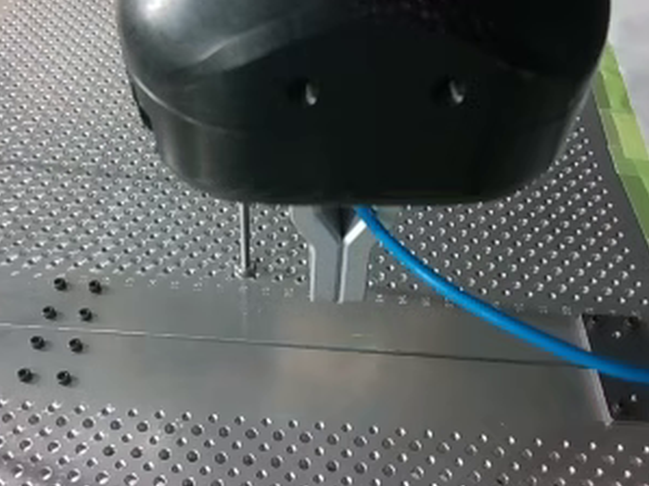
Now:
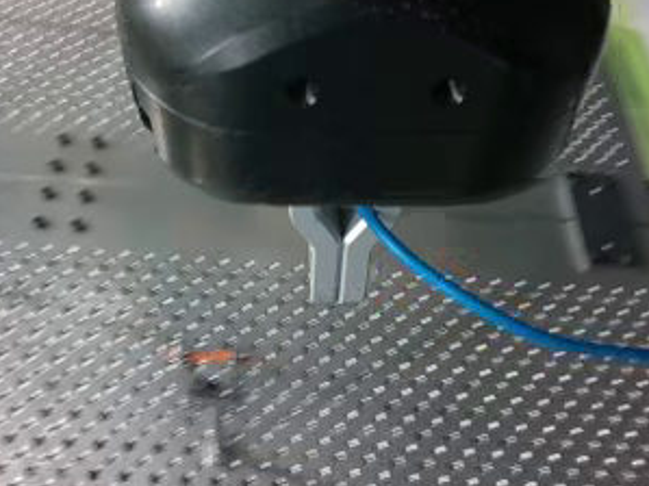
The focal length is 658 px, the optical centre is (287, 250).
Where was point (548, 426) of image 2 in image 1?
out of view
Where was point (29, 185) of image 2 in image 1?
[20, 333]
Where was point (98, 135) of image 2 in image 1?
[97, 279]
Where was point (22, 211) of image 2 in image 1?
[10, 362]
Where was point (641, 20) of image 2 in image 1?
out of view
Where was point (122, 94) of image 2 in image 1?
[123, 236]
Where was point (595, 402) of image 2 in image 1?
out of view
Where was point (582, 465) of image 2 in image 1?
out of view
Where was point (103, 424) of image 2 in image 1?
out of view
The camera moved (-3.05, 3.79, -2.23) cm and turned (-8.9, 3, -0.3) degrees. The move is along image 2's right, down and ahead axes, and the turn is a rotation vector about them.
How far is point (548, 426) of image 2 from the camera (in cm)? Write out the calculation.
Match in image 1: out of view, so can't triangulate
Depth by eye ~ 47.5 cm
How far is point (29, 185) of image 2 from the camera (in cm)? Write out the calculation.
Match in image 1: (20, 333)
Lens distortion: small
Without the rotation = (20, 333) rotated by (8.9, -3, 0.3) degrees = (-19, 230)
Parallax in x = -19 - 29 = -48 px
Pixels from centre = -19 - 287 = -306 px
Depth = (focal length * move right - pixels from centre * move ahead) / parallax = (658 * (-3.05) - (-306) * (-2.23)) / (-48) = (-2006.9 - 682.38) / (-48) = -2689.28 / (-48) = 56.0 cm
